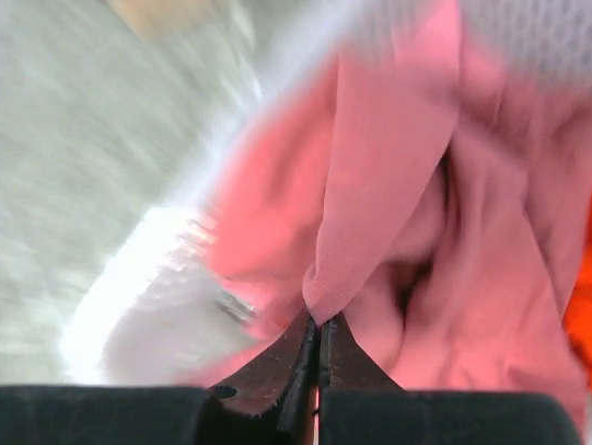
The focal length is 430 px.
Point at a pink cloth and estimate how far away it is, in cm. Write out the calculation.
Pixel: (300, 240)
Edge pixels: (243, 150), (584, 231)
Apparent size = √((584 − 243)² + (231 − 150)²) = 350 px
Real size ≈ 20.6 cm
Distance = focal length × real size / apparent size = 430 × 20.6 / 350 = 25.3 cm
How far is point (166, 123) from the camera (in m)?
0.314
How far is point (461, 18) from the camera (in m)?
0.264
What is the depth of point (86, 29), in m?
0.303
